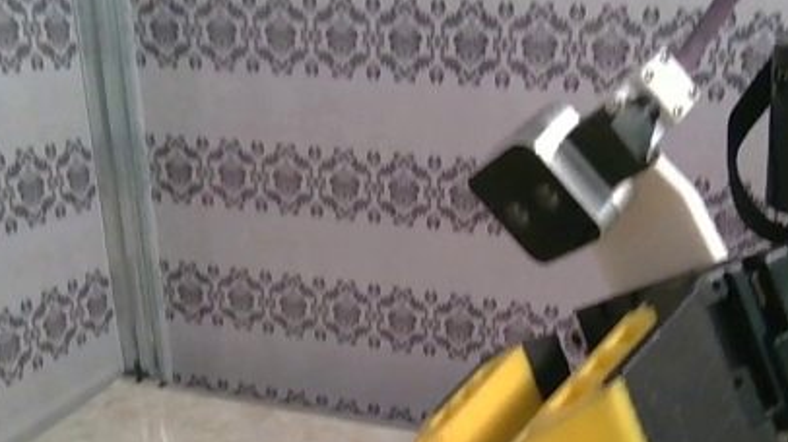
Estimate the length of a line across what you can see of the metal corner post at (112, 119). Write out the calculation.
Physical span ≈ 4.7 cm
Edges: (90, 122), (140, 116)
Span in pixels = √((140 - 90)² + (122 - 116)²) = 50 px
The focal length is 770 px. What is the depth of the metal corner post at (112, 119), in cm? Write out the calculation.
Depth = focal length · physical span / span in pixels = 770 · 4.7 / 50 = 72.4 cm
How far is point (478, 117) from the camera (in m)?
0.679
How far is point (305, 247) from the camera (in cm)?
76.9
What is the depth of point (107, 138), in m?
0.752
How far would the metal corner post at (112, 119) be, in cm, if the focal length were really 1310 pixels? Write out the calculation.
Depth = focal length · physical span / span in pixels = 1310 · 4.7 / 50 = 123.1 cm
